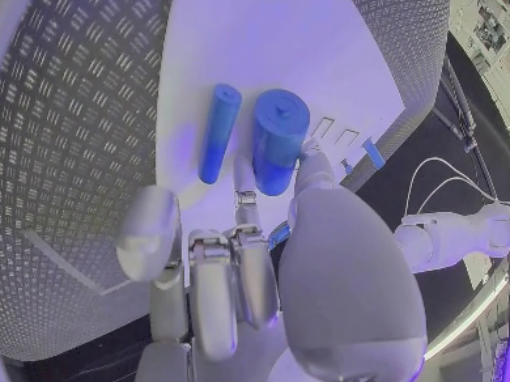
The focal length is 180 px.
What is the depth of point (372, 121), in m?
0.23
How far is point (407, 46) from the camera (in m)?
0.14
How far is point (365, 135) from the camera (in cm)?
25.8
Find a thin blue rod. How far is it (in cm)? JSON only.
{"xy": [220, 131], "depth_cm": 8.5}
